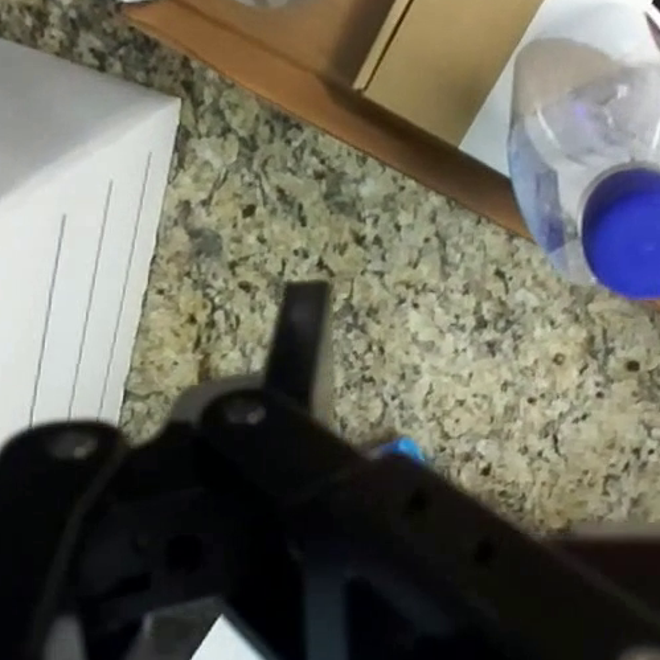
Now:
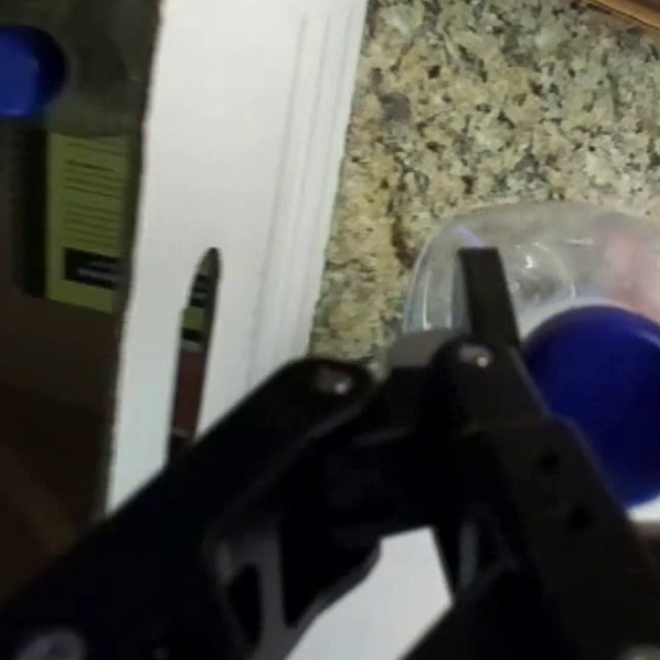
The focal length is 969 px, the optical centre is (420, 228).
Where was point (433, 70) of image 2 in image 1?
[247, 209]
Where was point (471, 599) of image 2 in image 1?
on the gripper
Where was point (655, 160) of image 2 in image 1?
[481, 323]
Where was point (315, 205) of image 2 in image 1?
[104, 357]
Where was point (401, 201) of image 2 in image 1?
[209, 338]
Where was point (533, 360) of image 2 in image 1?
moved
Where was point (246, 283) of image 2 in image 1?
out of view
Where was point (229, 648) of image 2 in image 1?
on the gripper
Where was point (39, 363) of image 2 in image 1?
out of view
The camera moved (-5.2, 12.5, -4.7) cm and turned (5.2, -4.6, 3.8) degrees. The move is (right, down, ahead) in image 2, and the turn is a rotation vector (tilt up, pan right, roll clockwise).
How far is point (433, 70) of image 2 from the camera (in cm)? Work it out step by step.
Same point in image 1: (247, 209)
Lens distortion: small
With the camera's turn undone = (247, 209) rotated by (-5.2, 4.6, -3.8) degrees = (328, 306)
Shift in y = 306 - 70 = 236 px
Pixels from centre = 306 - 228 = 78 px
Depth = (focal length · move down - pixels from centre · move ahead) / shift = (969 · 12.5 - 78 · (-4.7)) / 236 = (12112.5 - (-366.6)) / 236 = 12479.1 / 236 = 52.9 cm
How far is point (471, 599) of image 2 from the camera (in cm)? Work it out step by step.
Same point in image 1: it moves with the camera, so can't triangulate
Depth by eye ≈ 8.8 cm
